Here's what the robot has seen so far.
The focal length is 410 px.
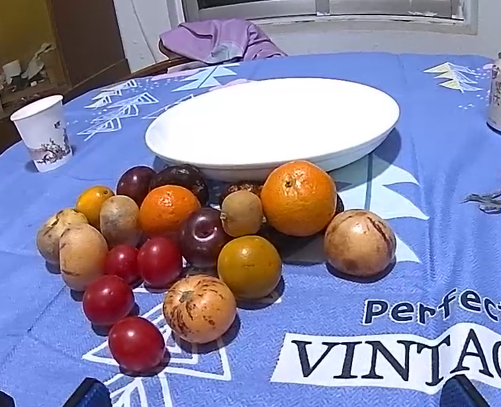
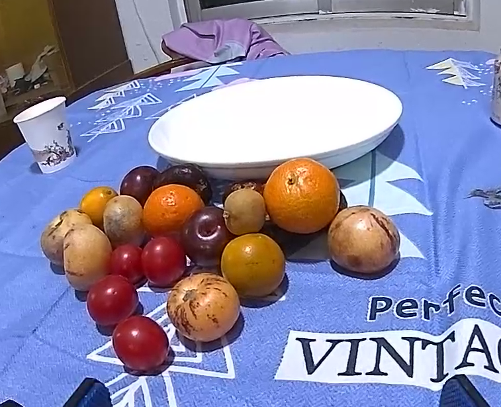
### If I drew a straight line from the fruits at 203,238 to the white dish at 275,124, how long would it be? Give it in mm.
about 234 mm

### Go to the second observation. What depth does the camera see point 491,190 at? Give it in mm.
about 292 mm

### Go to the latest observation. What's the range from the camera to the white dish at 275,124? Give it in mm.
about 453 mm

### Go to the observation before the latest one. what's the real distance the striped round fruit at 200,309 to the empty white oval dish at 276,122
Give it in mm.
about 301 mm

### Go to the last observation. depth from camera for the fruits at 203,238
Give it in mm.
about 254 mm

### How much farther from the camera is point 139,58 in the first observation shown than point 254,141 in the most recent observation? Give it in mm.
1193 mm

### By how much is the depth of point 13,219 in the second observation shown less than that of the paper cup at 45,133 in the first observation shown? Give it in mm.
70 mm

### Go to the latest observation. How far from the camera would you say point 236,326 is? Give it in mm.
about 224 mm

